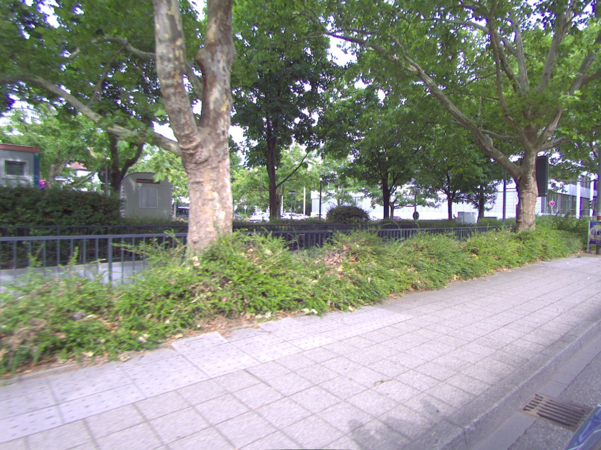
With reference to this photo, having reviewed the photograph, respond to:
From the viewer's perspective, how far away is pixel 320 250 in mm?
6712

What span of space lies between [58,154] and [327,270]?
24.5m

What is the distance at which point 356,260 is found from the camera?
6.39 meters

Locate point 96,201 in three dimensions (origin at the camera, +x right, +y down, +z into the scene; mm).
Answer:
(-5219, -590, 9711)

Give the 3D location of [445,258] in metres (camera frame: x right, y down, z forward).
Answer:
(2.93, 0.66, 7.47)

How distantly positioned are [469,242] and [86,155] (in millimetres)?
24958

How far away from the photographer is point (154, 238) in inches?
195

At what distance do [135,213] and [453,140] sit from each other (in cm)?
1260

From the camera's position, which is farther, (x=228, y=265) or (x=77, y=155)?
(x=77, y=155)

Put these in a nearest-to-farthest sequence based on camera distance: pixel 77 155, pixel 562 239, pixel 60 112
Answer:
pixel 60 112
pixel 562 239
pixel 77 155

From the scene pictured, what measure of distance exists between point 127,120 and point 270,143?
12564mm

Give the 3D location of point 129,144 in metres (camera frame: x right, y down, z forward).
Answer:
(-2.26, -1.03, 5.01)

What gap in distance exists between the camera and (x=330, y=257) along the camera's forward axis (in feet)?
21.6

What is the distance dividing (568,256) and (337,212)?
8843 mm

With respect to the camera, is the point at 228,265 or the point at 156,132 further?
the point at 156,132

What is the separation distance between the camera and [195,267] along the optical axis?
441 centimetres

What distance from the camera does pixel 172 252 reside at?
489cm

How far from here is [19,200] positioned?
896 centimetres

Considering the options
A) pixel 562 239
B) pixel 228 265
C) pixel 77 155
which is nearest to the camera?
pixel 228 265

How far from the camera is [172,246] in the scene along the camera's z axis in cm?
500

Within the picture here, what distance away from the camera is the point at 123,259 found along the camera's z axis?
10.5m

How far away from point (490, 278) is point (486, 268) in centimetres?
43

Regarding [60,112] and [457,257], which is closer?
[60,112]
